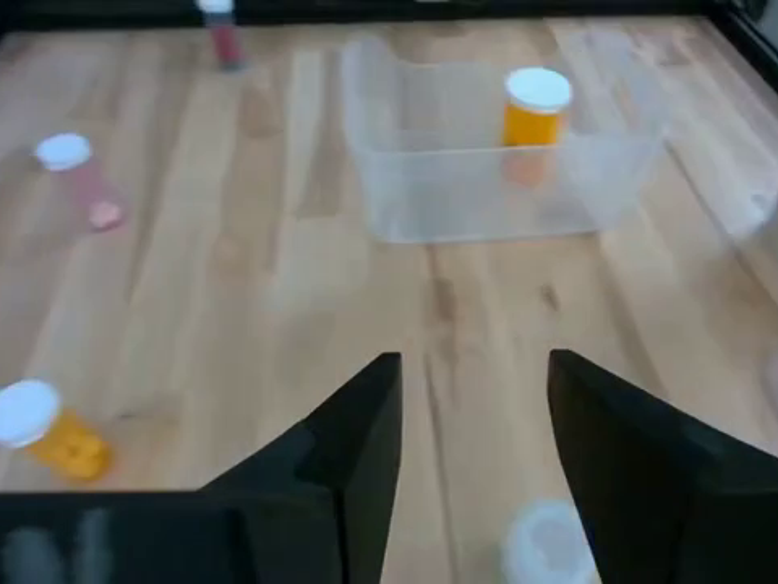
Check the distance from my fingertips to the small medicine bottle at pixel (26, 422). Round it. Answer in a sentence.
From the end effector fingertips to the small medicine bottle at pixel (26, 422) it is 8 in.
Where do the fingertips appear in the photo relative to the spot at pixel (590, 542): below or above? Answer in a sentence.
In the photo, the fingertips are above the spot at pixel (590, 542).
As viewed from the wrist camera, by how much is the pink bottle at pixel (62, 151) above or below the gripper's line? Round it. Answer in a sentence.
In the tool frame, the up-or-down offset from the tool line to the pink bottle at pixel (62, 151) is 1 in up.
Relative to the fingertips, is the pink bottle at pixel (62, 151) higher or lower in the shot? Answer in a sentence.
The pink bottle at pixel (62, 151) is higher in the shot.
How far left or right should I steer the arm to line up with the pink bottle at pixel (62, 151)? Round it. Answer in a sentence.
Lining my fingers up with the pink bottle at pixel (62, 151) takes a sideways move of 9 in to the left.
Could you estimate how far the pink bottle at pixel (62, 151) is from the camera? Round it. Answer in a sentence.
The camera is separated from the pink bottle at pixel (62, 151) by 12 in.
